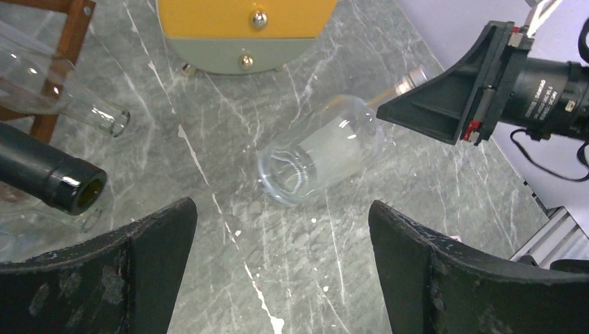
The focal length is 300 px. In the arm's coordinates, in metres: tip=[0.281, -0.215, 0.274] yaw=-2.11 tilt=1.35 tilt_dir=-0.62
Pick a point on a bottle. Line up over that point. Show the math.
Bottle: at (42, 88)
Where the gripper would land: (216, 269)
Error right in the image ≈ -0.176 m
Error up in the image ≈ 0.117 m
Image right, in the arm's axes = (cos(yaw), sin(yaw)) = (cos(-2.11), sin(-2.11)) = (-0.513, -0.858)
Image up, in the arm's axes = (-sin(yaw), cos(yaw)) = (0.858, -0.513)
Move = error right × image right + error up × image up = -0.176 × (-0.513, -0.858) + 0.117 × (0.858, -0.513) = (0.191, 0.091) m
Goal = tip + move = (0.281, -0.215) + (0.191, 0.091) = (0.472, -0.124) m
Distance to move = √(0.191² + 0.091²) = 0.212 m
Lined up before the move (within 0.02 m)? 0.212 ≥ 0.02, so no
